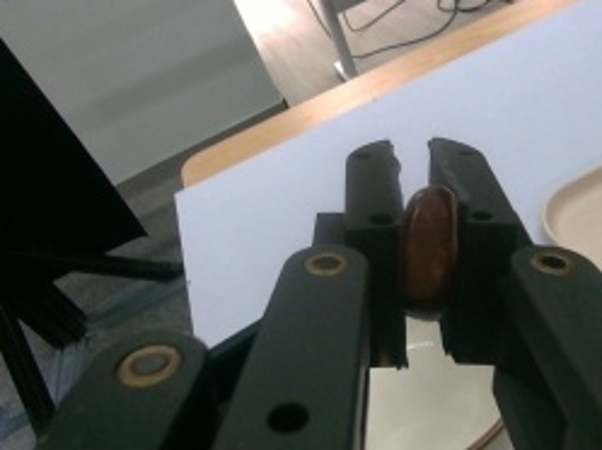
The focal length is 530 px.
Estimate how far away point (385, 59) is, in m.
2.058
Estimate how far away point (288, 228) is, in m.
0.384
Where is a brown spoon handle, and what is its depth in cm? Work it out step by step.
Pixel: (426, 247)
Edges: (429, 187), (429, 315)
Size in the image = 315 - 187 = 128 px
Physical size ≈ 2.2 cm
Distance from the camera = focal length * physical size / size in the image = 530 * 2.2 / 128 = 9.1 cm
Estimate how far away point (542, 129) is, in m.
0.383
